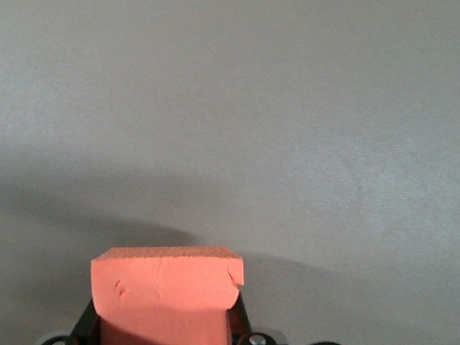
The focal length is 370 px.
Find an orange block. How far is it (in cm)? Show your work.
Position in the image: (163, 301)
Edges: (101, 323), (228, 323)
Span in pixels = 228 - 101 = 127 px
True span ≈ 4.7 cm
Depth = focal length * true span / span in pixels = 370 * 4.7 / 127 = 13.7 cm
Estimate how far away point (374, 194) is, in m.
0.23
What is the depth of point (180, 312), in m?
0.13
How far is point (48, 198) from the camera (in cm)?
24.9
